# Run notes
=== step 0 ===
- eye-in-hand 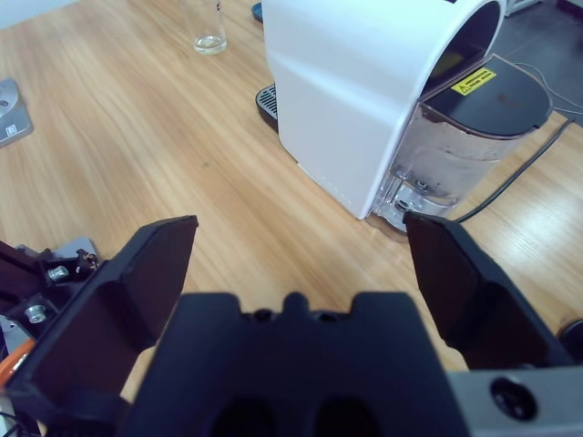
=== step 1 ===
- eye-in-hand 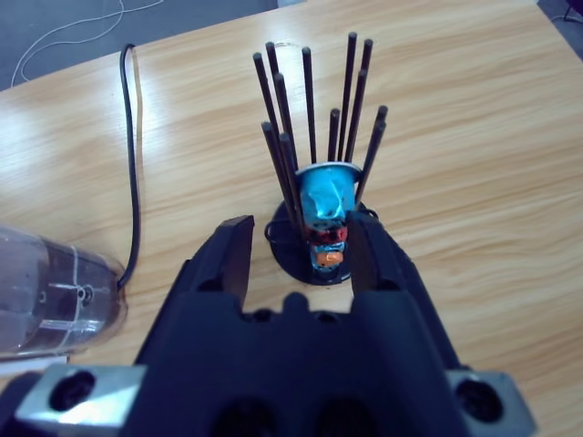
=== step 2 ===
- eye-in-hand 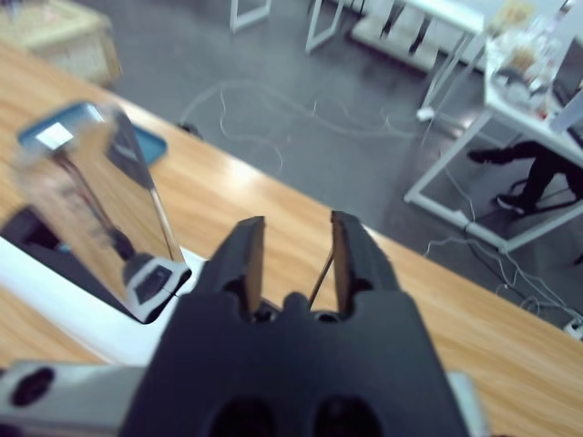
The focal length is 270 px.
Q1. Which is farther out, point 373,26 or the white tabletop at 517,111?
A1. Point 373,26 is the more distant one.

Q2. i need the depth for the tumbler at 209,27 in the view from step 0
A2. I'd say 19.2 inches.

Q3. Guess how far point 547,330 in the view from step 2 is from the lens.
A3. Depth: 21.8 inches.

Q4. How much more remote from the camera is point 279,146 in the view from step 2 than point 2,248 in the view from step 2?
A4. By about 63.3 inches.

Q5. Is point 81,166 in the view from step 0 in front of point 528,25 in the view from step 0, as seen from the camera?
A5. yes

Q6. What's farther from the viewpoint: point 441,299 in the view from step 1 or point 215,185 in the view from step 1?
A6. Point 215,185 in the view from step 1 is further.

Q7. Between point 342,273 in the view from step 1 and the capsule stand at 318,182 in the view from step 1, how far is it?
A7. 6.5 inches

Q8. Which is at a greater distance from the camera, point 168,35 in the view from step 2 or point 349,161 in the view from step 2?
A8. Point 168,35 in the view from step 2 is deeper.

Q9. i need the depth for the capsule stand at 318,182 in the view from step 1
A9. Somewhere near 4.9 inches.

